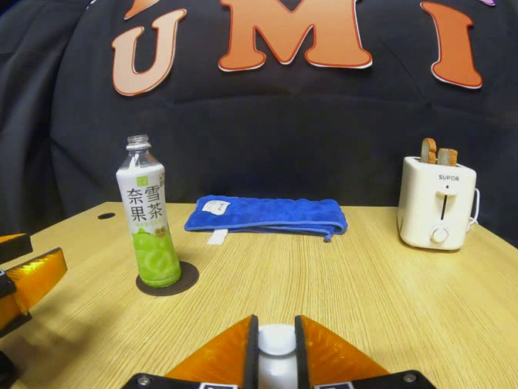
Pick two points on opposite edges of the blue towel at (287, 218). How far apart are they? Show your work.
Actual span ~ 34.2 cm
Opposite edges: (189, 215), (345, 220)
Span in the image = sqrt((345 - 189)**2 + (220 - 215)**2) = 156 px
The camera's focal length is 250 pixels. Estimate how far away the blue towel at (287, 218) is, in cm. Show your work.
Depth = focal length * actual span / span in the image = 250 * 34.2 / 156 = 54.8 cm
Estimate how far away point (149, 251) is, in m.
0.274
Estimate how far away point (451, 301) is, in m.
0.229
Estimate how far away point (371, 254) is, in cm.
38.2
